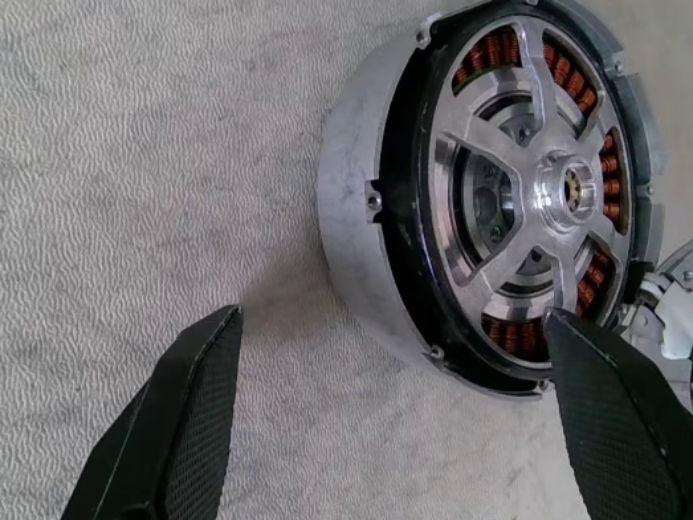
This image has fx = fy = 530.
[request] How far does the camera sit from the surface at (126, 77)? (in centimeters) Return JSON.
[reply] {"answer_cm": 9.7}
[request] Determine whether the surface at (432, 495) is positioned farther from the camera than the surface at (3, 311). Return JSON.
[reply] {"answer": true}
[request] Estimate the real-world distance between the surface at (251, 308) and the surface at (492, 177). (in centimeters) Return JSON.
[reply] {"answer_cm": 5.9}
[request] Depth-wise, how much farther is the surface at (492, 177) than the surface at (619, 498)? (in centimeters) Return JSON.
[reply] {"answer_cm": 3.9}
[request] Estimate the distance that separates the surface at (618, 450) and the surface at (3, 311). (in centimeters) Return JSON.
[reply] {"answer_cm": 10.0}
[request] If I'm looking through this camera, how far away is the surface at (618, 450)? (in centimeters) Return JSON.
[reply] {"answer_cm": 7.7}
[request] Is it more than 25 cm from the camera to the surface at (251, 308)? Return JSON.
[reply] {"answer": false}
